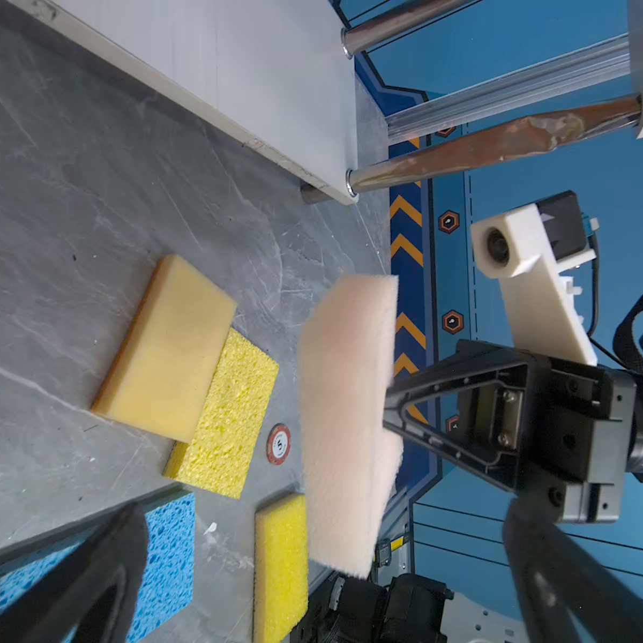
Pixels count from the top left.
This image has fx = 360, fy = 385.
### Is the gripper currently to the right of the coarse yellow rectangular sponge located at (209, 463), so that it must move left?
yes

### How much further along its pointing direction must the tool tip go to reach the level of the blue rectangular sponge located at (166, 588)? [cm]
Looks like 8.8 cm.

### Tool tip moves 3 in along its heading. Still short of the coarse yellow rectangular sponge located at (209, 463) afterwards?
yes

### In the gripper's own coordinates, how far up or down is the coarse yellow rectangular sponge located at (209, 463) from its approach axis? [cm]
The up/down offset of the coarse yellow rectangular sponge located at (209, 463) from the tool axis, in the end effector's frame, is 14.4 cm down.

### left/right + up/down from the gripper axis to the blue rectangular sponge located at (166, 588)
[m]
To line the gripper up with the blue rectangular sponge located at (166, 588) in its own frame, it should move 0.112 m left and 0.190 m down.

